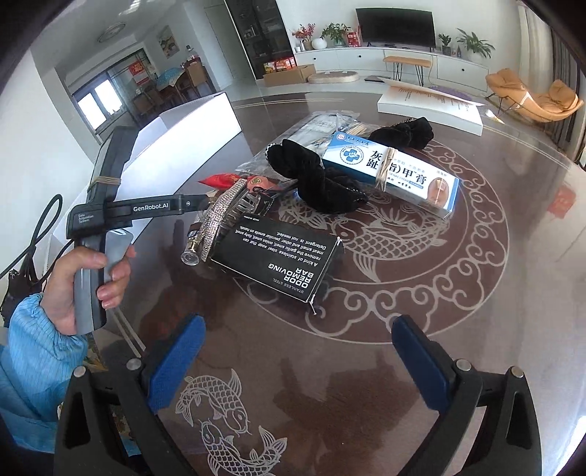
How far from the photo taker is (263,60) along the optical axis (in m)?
2.42

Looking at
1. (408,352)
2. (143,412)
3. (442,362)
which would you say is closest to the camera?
(143,412)

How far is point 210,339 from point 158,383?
137 millimetres

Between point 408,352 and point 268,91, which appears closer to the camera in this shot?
point 408,352

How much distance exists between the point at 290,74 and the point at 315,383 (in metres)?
3.11

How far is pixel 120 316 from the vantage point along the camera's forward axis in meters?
0.23

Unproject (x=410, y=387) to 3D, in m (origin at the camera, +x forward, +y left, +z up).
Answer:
(0.128, -0.083, -0.100)

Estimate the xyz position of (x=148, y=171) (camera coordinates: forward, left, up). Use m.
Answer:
(0.295, 0.243, 0.131)

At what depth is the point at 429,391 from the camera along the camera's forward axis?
65 millimetres

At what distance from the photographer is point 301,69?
6.911 feet

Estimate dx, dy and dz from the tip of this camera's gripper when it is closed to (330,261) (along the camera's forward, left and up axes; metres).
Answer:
(0.034, -0.024, 0.029)

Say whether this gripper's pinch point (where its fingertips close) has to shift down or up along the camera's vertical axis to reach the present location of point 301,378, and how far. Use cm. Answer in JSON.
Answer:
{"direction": "down", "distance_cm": 6.0}

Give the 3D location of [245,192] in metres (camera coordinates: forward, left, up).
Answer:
(0.217, 0.051, 0.060)

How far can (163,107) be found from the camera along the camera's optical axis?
131.77 inches

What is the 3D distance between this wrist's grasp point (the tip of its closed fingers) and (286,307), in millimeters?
63

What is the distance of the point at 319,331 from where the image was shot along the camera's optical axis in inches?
6.74

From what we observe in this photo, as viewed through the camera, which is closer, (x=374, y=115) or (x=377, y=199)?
(x=377, y=199)

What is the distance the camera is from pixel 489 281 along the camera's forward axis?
0.15 meters

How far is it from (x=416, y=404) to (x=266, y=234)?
0.18 metres

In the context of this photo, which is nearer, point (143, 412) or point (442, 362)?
point (143, 412)

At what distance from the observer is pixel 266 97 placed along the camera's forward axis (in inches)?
22.18

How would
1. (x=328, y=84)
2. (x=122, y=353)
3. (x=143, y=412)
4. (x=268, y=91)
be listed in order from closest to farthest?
1. (x=143, y=412)
2. (x=122, y=353)
3. (x=328, y=84)
4. (x=268, y=91)

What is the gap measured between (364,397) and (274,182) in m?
0.25

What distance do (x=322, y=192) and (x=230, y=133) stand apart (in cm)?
32.6

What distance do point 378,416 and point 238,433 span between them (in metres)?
0.11

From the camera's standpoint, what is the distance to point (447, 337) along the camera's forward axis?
0.456ft

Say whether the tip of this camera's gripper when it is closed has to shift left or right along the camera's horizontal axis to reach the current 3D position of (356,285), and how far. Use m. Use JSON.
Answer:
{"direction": "right", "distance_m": 0.049}
